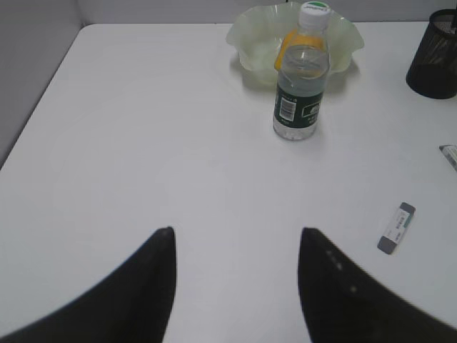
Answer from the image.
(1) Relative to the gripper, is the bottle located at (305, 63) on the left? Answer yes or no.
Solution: No.
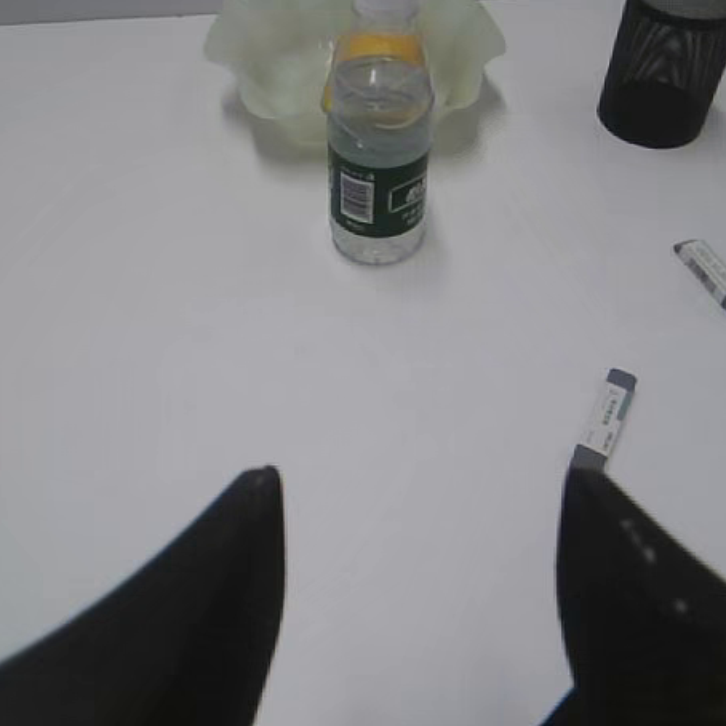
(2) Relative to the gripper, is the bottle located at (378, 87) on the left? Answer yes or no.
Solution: Yes.
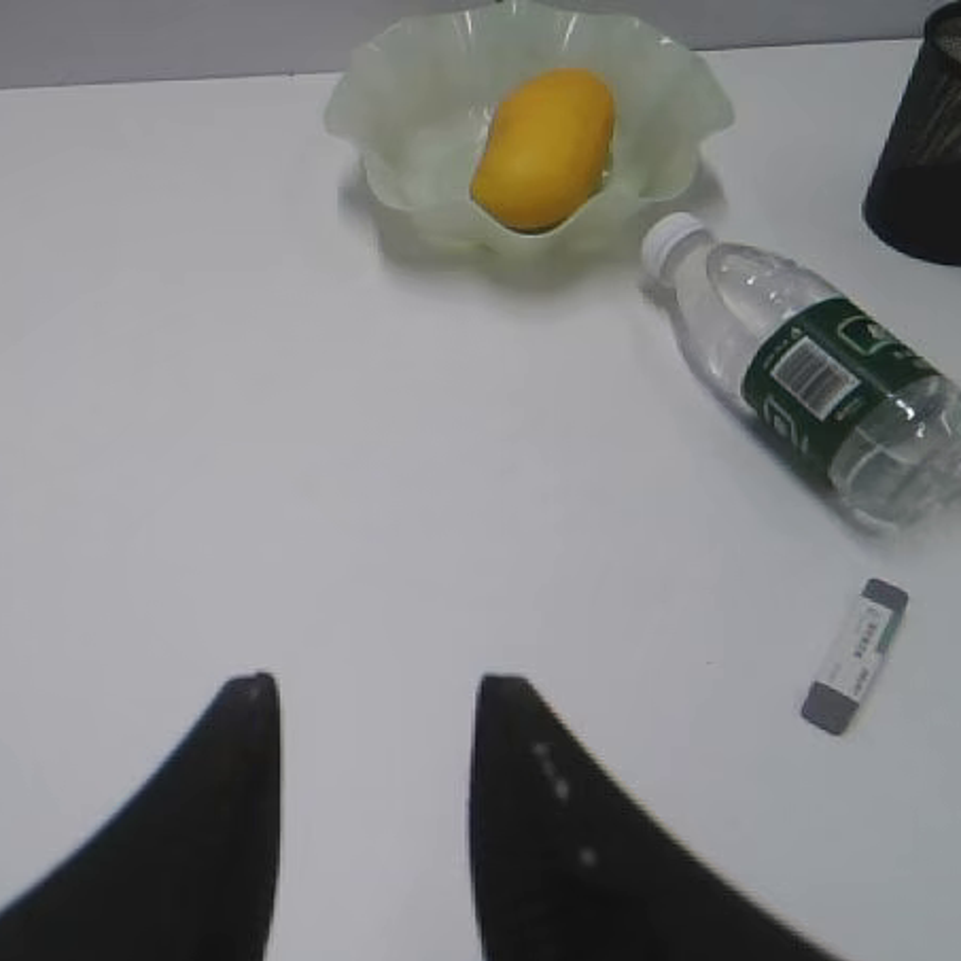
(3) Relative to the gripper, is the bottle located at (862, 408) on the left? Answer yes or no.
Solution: No.
